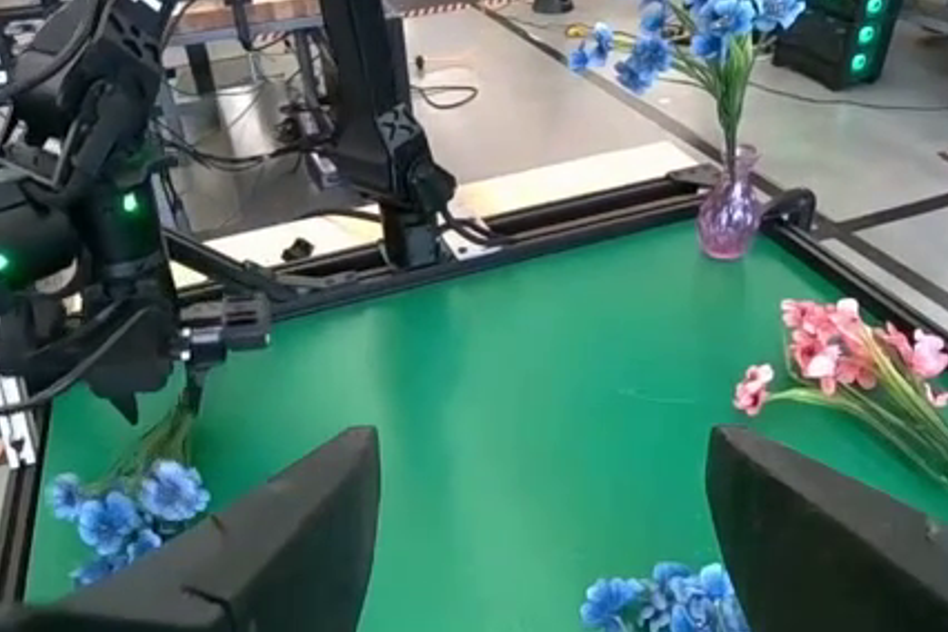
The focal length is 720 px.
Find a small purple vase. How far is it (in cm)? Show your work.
Pixel: (731, 212)
Edge pixels: (712, 257), (756, 155)
Size in pixels = √((756 - 712)² + (257 - 155)²) = 111 px
Physical size ≈ 10.8 cm
Depth = focal length · physical size / size in pixels = 720 · 10.8 / 111 = 70.1 cm
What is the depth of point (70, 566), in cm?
49.6
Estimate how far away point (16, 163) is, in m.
0.429
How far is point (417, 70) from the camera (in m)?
3.655
